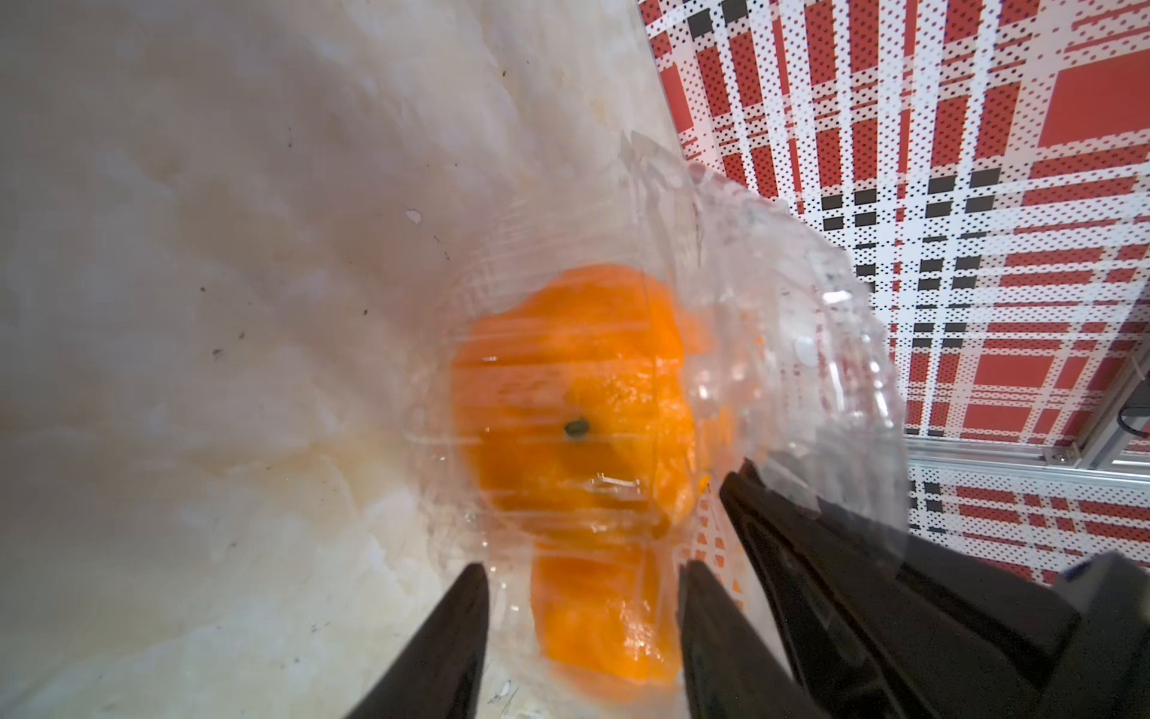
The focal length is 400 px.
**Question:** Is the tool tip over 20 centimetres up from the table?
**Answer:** no

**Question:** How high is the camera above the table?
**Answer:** The camera is at 15.1 centimetres.

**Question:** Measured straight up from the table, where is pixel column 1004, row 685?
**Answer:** It's 17.5 centimetres up.

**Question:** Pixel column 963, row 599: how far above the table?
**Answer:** Its height is 17.1 centimetres.

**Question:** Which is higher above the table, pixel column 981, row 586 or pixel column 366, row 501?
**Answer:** It's pixel column 981, row 586.

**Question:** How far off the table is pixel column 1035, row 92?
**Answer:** Its height is 28.4 centimetres.

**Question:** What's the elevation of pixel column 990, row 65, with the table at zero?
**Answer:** Its height is 25.2 centimetres.

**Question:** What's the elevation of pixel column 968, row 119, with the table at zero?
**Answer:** It's 24.3 centimetres up.

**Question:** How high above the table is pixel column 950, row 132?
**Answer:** Its height is 23.1 centimetres.

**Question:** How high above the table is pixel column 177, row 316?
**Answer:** It's 0.0 centimetres up.

